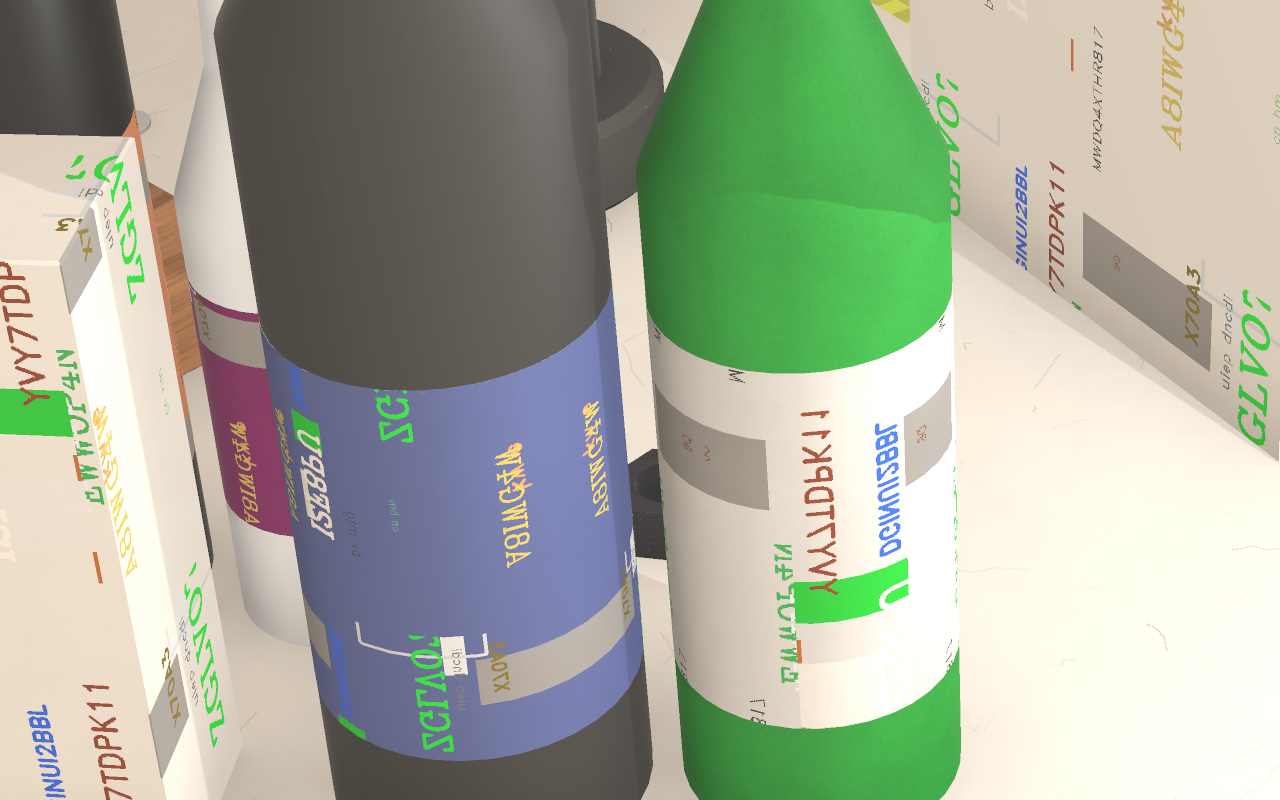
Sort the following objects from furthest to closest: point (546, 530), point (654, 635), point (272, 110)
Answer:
point (654, 635) > point (546, 530) > point (272, 110)

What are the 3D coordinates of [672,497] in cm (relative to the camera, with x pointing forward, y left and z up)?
(83.6, -0.8, -2.5)

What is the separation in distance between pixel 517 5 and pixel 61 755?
24.1cm

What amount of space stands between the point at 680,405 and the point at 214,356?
0.533 ft

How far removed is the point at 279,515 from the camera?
0.93 meters

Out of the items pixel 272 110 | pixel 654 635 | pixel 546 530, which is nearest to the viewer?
pixel 272 110

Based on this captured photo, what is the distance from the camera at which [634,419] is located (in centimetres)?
104.2

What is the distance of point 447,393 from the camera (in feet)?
2.58

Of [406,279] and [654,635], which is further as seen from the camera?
[654,635]

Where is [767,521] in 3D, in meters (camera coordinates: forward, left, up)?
(0.815, -0.031, -0.030)

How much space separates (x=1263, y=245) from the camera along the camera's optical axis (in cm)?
96.7

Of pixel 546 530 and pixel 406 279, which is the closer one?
pixel 406 279

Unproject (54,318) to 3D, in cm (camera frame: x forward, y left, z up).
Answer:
(77.4, 13.7, 1.9)

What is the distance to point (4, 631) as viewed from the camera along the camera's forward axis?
2.731ft

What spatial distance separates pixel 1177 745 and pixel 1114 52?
22.7cm

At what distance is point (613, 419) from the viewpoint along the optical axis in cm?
82.7

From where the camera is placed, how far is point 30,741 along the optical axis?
2.797ft

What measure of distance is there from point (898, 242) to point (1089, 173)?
0.910ft

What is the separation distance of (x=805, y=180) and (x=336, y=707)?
0.660 feet

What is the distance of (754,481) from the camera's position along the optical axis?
0.81m

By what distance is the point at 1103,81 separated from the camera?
101.5 centimetres

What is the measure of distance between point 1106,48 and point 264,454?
28.8 cm
